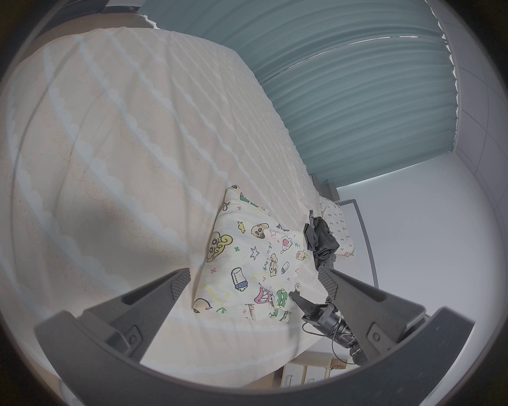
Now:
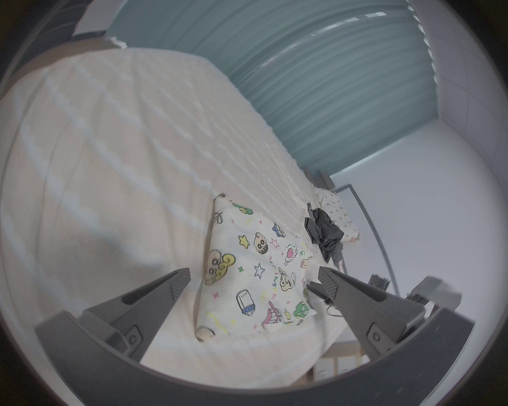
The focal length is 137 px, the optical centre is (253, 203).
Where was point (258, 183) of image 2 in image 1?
[267, 182]
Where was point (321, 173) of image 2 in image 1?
[329, 183]
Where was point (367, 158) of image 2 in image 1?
[376, 177]
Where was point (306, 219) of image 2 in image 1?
[306, 225]
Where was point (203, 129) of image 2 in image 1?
[226, 122]
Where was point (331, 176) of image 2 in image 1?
[337, 188]
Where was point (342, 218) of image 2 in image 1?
[340, 231]
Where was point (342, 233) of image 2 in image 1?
[338, 245]
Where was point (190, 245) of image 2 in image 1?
[202, 228]
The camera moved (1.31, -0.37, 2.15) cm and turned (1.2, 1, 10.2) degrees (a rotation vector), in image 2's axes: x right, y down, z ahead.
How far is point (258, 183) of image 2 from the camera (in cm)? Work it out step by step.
Same point in image 1: (267, 182)
Lens distortion: small
Corrected for the turn = (267, 182) rotated by (-1.2, -1, -10.2) degrees = (261, 183)
Parallax in x = 261 - 258 = 3 px, too small to triangulate
Depth ~ 42.0 cm
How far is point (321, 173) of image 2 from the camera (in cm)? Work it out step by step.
Same point in image 1: (329, 183)
Lens distortion: too large to triangulate
Depth ~ 185.1 cm
